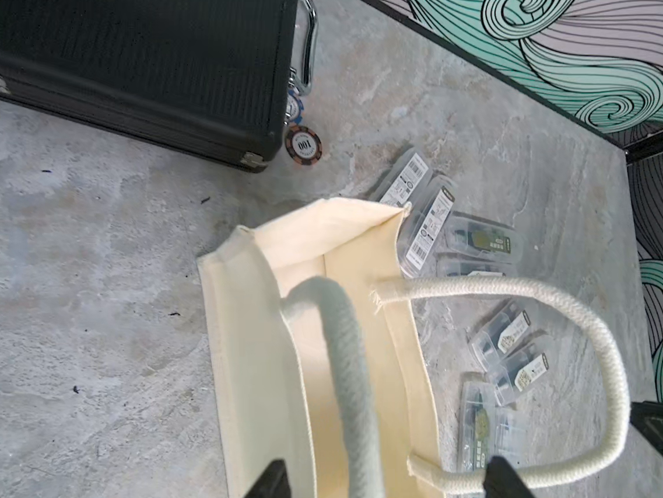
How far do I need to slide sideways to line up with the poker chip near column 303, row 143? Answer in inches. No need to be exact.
left: 4 in

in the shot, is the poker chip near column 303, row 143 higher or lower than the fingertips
higher

